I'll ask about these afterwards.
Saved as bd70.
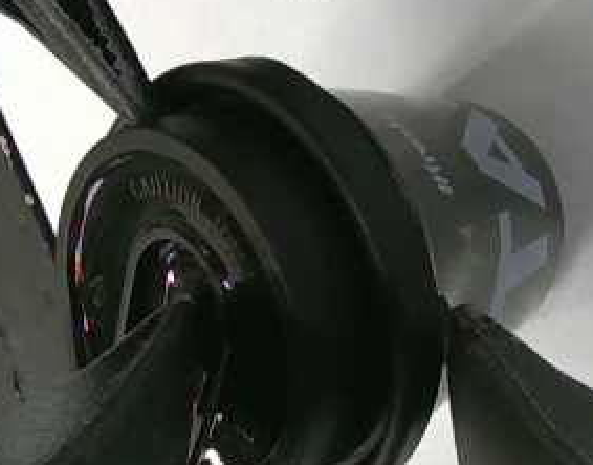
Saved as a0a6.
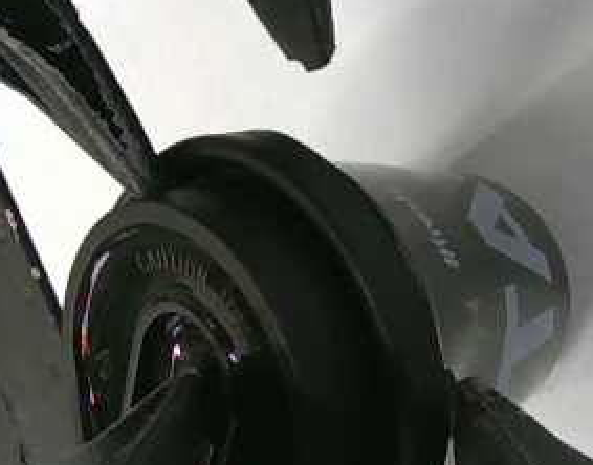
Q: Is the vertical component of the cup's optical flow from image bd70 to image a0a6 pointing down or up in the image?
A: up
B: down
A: B: down
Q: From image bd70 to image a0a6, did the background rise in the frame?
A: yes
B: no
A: B: no
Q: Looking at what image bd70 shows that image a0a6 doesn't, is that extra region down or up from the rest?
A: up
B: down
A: B: down
